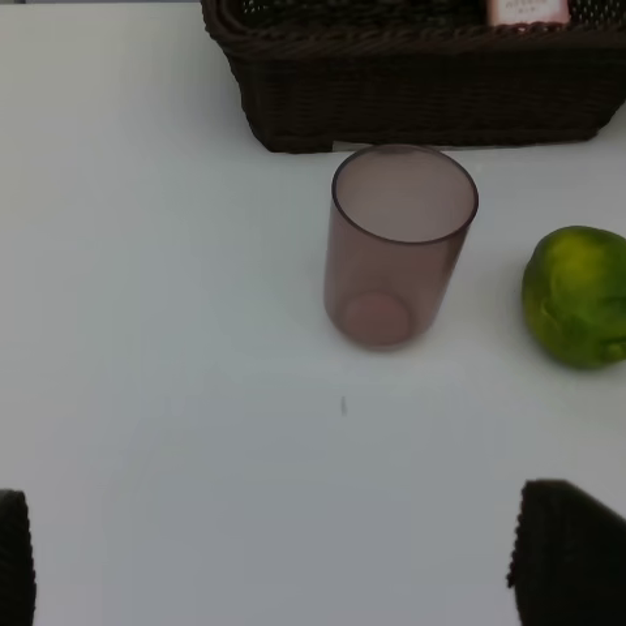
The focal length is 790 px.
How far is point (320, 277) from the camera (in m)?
0.471
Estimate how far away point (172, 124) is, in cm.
55.2
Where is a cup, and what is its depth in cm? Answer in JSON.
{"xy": [395, 244], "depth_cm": 35.5}
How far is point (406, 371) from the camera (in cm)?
43.1
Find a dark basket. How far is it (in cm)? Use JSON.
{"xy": [425, 93], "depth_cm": 48.5}
